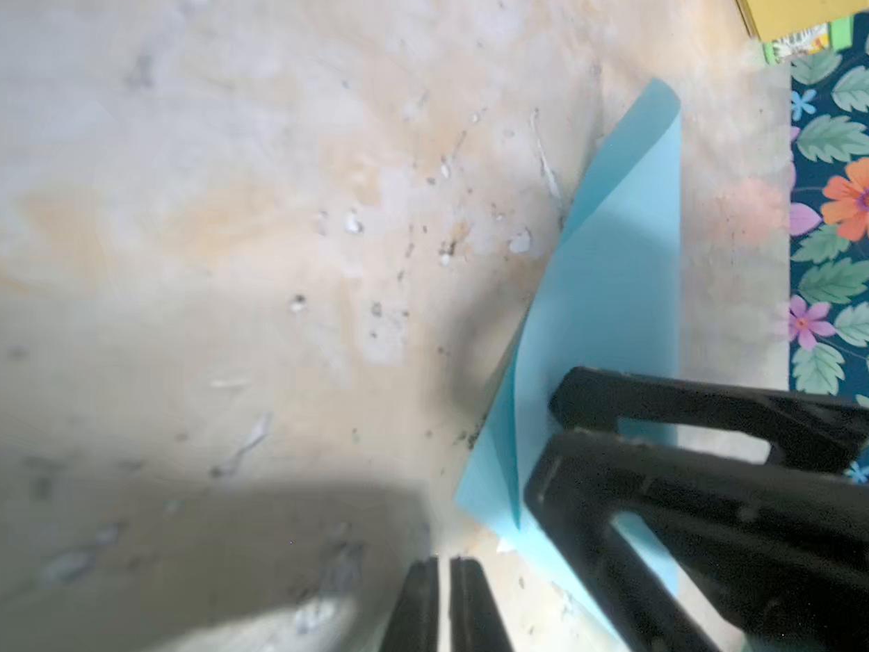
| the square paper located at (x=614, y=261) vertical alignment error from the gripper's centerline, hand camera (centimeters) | 4 up |
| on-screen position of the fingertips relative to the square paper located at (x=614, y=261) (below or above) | below |
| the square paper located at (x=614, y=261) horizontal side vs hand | right |
